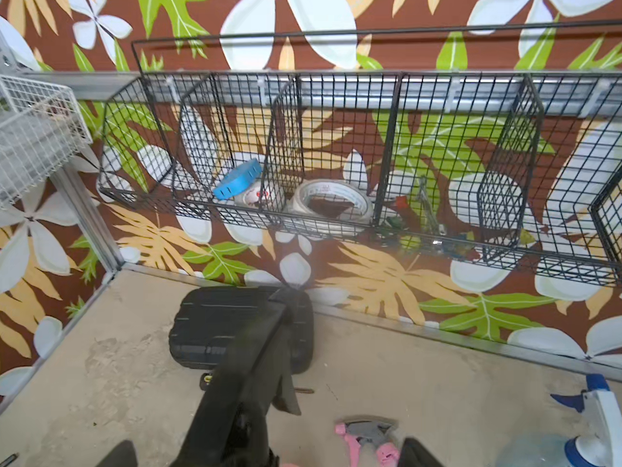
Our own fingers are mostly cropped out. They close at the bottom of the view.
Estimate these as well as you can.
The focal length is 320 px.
what sideways move puts the gripper in line with the grey-and-pink nozzle located at 367,435? Tell me briefly.
=> Probably 14.7 cm to the right.
Should the TCP slide left or right to align with the white-and-blue nozzle located at 605,435? Tell me briefly.
=> Right for the white-and-blue nozzle located at 605,435.
In the direction the fingers point, how far is the grey-and-pink nozzle located at 367,435 ahead of the jaws? Tell me briefly.
=> The grey-and-pink nozzle located at 367,435 is 26.3 cm ahead.
